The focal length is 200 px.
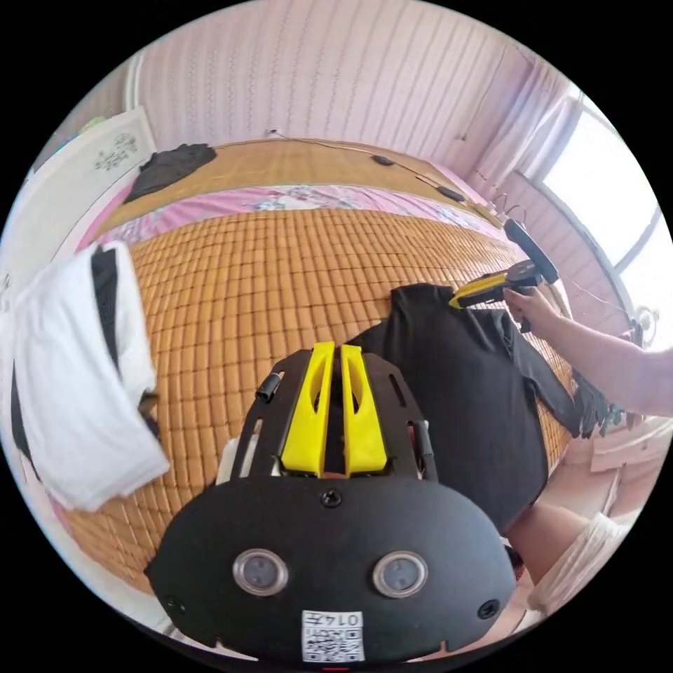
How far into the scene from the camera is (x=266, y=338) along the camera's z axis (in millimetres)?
294

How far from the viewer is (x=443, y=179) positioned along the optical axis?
94.5 centimetres

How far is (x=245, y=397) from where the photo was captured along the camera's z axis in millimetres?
252

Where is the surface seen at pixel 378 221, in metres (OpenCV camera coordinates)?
(0.113, -0.350, 0.494)

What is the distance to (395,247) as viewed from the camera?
0.451m

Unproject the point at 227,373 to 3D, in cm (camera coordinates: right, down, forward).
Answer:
(-16.5, 4.4, 26.0)

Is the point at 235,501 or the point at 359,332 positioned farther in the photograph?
the point at 359,332

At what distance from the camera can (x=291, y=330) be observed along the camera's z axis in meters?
0.309

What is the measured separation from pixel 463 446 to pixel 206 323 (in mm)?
479

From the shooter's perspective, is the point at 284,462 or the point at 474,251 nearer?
the point at 284,462

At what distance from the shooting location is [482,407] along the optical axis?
0.306m

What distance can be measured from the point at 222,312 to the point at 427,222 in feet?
2.207

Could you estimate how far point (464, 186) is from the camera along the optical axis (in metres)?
1.027

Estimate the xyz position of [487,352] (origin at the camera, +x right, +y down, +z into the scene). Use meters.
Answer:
(0.327, 0.020, 0.363)

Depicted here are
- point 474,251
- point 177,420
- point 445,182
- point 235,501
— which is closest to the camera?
point 235,501

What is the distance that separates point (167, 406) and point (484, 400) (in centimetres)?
55.1

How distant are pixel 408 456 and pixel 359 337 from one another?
0.875 ft

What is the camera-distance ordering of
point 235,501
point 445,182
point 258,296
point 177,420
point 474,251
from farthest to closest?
point 445,182 → point 474,251 → point 258,296 → point 177,420 → point 235,501

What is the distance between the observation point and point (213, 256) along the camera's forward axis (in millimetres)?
341

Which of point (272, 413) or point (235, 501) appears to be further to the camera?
point (272, 413)

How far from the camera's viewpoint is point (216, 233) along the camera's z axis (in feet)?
1.216

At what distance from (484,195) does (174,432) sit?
2.370m

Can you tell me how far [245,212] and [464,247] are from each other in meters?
0.696
